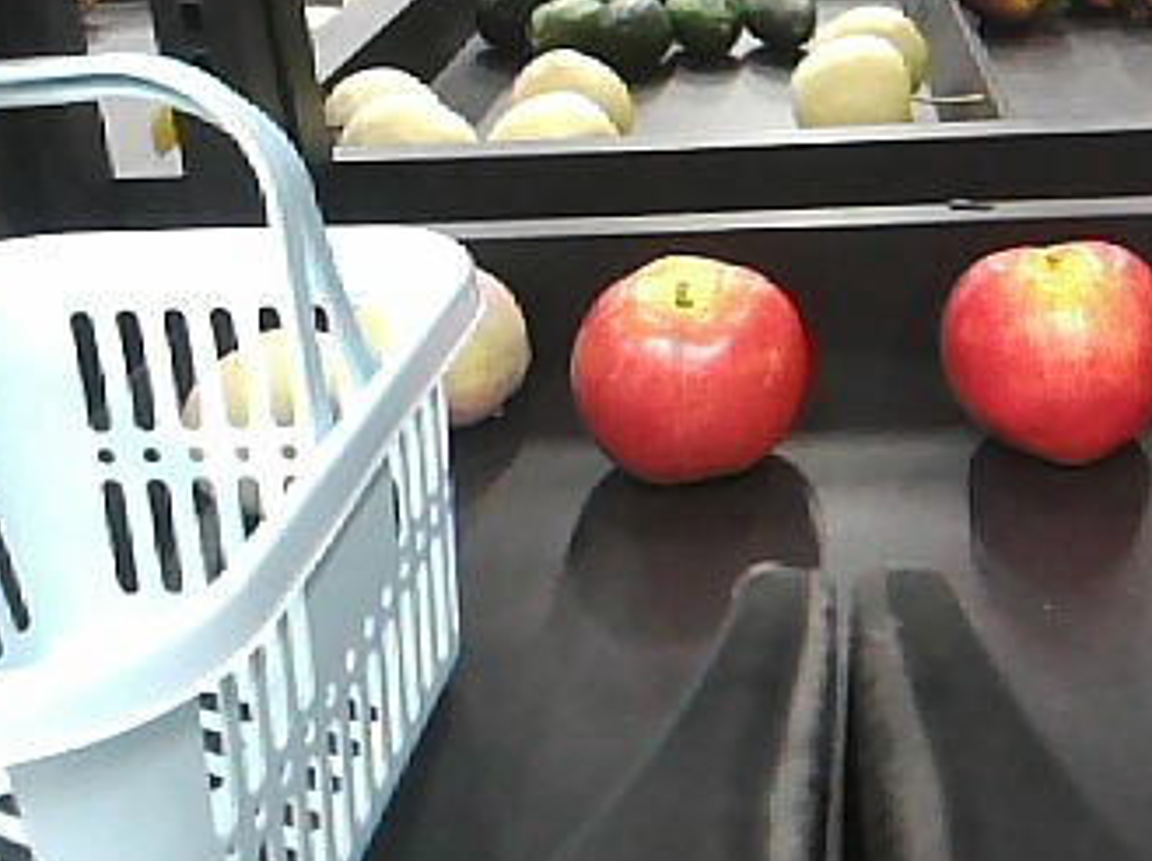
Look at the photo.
- Tell me the coordinates of the red apple in the camera's frame of reference, where the axes are x right, y forward, z up, in millimetres.
= [-58, 680, -40]
- Give me the signed offset of the handle from the camera along each of the axes x right, y forward, z up, in millimetres.
= [-138, 427, 26]
